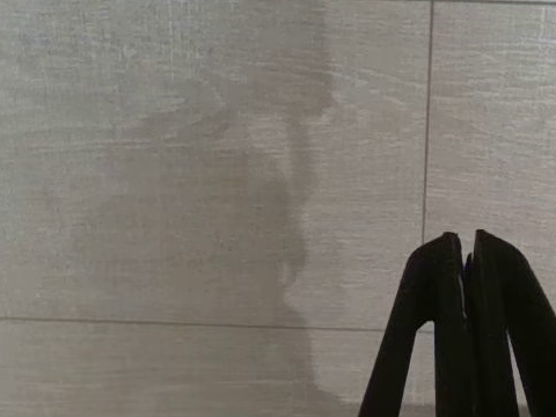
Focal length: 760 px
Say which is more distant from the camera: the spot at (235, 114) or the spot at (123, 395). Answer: the spot at (123, 395)
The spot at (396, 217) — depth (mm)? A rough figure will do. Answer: approx. 437 mm
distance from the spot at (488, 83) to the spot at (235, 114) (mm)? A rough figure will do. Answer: approx. 140 mm
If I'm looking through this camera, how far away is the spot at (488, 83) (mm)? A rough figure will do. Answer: approx. 405 mm
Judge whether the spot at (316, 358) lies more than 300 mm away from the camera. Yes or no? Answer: yes
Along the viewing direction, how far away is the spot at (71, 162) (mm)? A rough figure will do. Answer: approx. 463 mm
